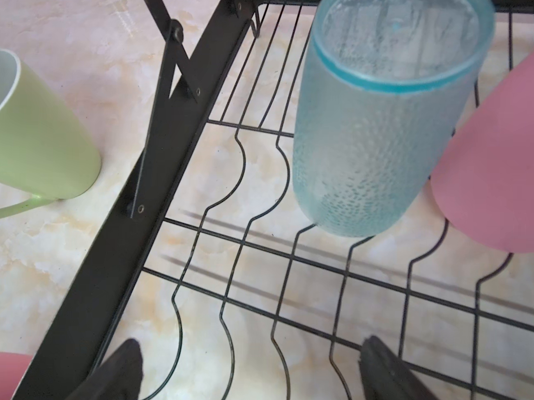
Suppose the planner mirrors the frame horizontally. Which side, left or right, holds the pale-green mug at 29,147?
Right
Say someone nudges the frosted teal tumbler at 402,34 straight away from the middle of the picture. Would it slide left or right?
Right
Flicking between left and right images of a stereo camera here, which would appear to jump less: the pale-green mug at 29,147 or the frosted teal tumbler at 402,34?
The pale-green mug
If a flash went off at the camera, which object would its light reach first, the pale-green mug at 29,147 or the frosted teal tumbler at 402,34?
The frosted teal tumbler
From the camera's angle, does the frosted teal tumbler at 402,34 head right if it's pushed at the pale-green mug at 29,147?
No
